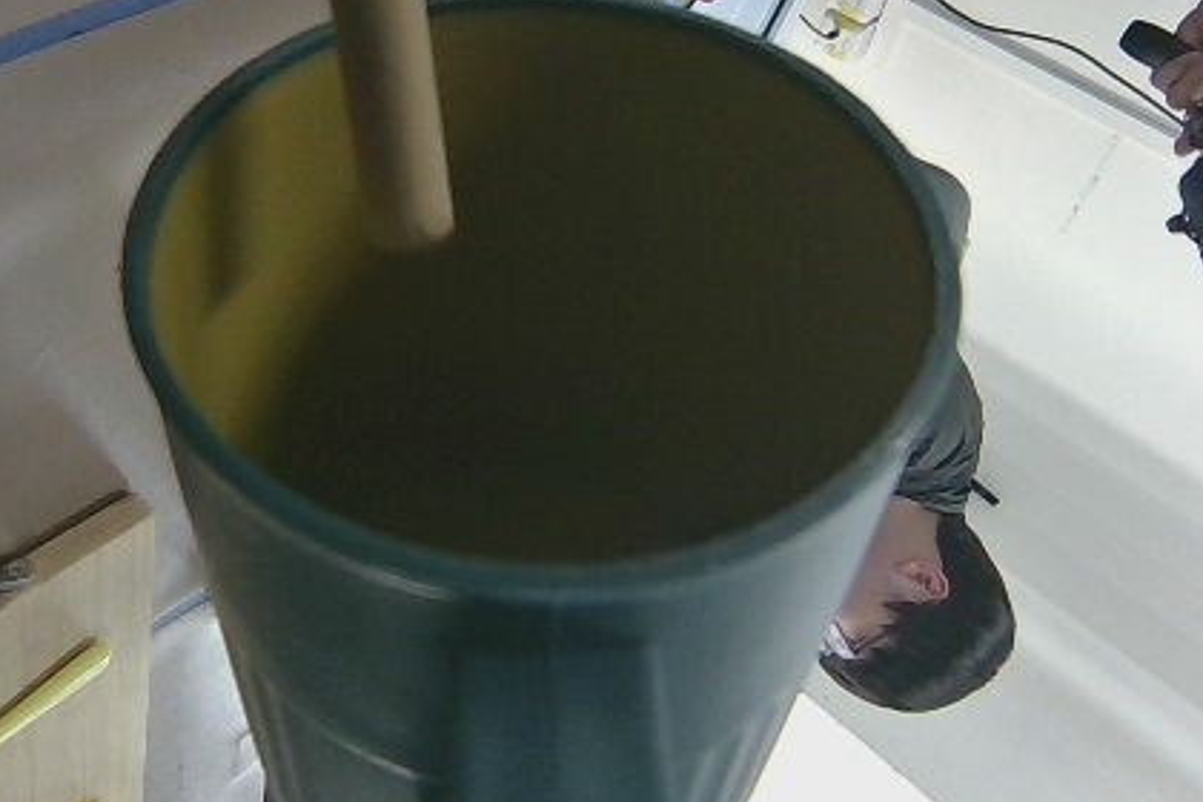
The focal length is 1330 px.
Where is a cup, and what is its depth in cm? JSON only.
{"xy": [534, 485], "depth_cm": 18.9}
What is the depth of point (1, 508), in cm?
56.1
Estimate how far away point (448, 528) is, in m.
0.19
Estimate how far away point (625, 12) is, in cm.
14.9
